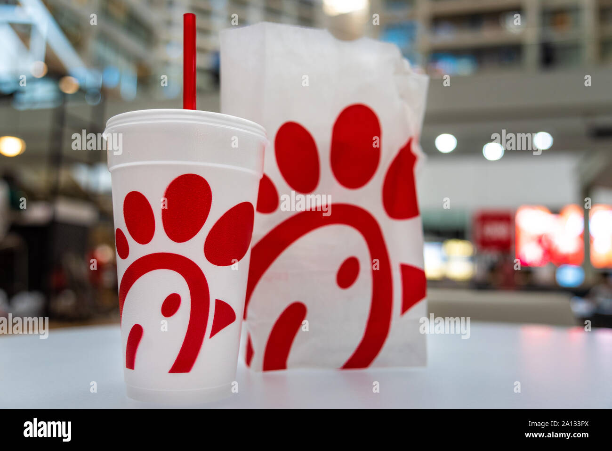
I want to know how far the white paper bag is from the camera.
(a) 21.5 inches (b) 8.0 inches (c) 13.1 inches (d) 35.1 inches
(a) 21.5 inches
Measured from the camera, is the red drinking straw farther than point [406, 78]?
(a) No (b) Yes
(a) No
What's the distance from my viewpoint to point [286, 238]?
(a) 12.5 inches (b) 21.1 inches
(b) 21.1 inches
Guess how far point [327, 183] is from the lens.
(a) 41.3 inches (b) 21.5 inches
(b) 21.5 inches
How far would I have to move to get from the white paper bag at [341, 194] to the red drinking straw at [189, 61] in a straight line?
(a) 4.1 inches (b) 6.1 inches
(b) 6.1 inches
I want to know how far point [381, 299] is from the camera.
(a) 12.7 inches (b) 21.6 inches
(b) 21.6 inches
